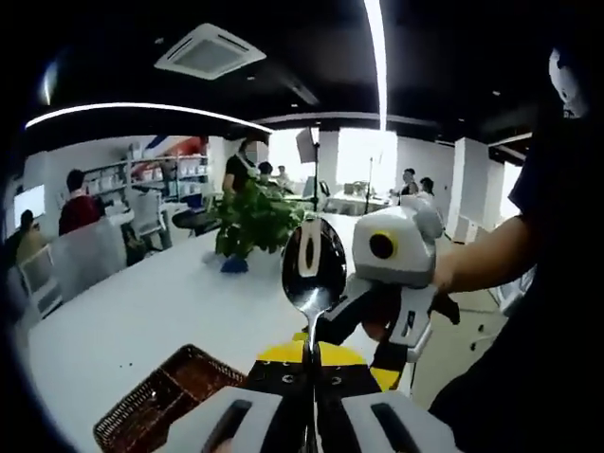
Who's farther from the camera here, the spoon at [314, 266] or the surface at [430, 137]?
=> the surface at [430, 137]
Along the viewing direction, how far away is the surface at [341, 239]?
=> about 116.7cm
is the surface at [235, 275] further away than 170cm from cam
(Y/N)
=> N
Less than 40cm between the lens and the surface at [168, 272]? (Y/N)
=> N
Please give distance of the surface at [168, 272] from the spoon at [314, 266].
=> about 83.5cm
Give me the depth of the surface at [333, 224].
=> about 151.7cm
